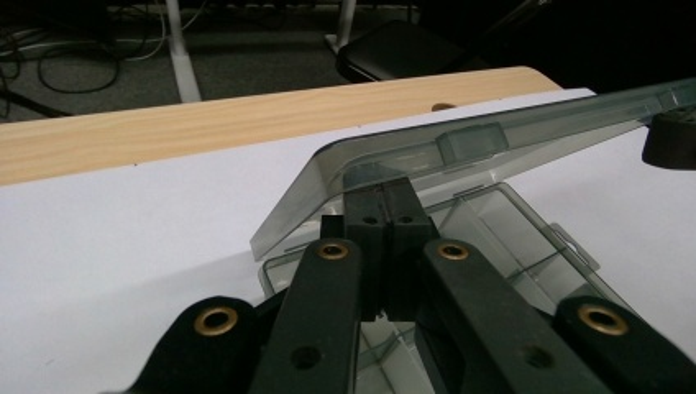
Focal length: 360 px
Please tell me the depth of the surface at [652, 237] as seen from the camera. A rough figure will do. Don't use digits. -> three hundred thirty-three millimetres
Compare the depth of the surface at [270, 294] and the surface at [204, 286]; which is closer to the camera? -> the surface at [270, 294]
Which object, the surface at [424, 312] or the surface at [197, 130], has more distance to the camera? -> the surface at [197, 130]
How far is the surface at [675, 163] from me, looking through this camera? A rough figure will do. Don't use digits. -> one hundred sixty-four millimetres
Find the depth of the surface at [447, 229]. A rough figure will do. Don't use digits. -> two hundred seventy-two millimetres
Estimate the real-world distance between the surface at [424, 312] and the surface at [204, 286]. A rough figure will do. Don't use digits. -> one hundred eighty millimetres
Tell me how far it is between the surface at [447, 229] and the surface at [270, 294]. A rough figure will do. Don't use digits. -> one hundred forty-seven millimetres
